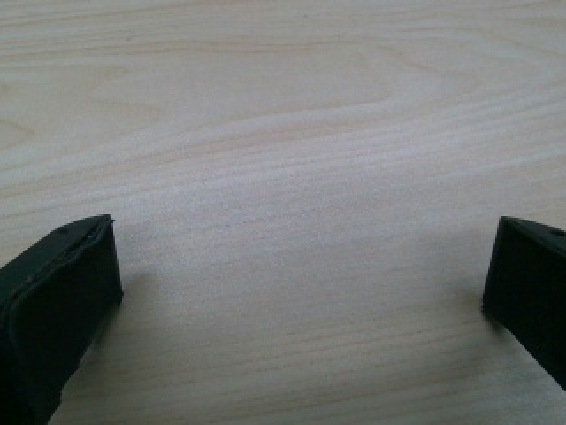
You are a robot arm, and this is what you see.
Point <271, 112> is at a depth of 0.124 metres.
The distance between the lens and point <485, 181> is 0.116 metres.
The segment joining point <131, 183> and point <271, 112> has a length of 0.049 metres.
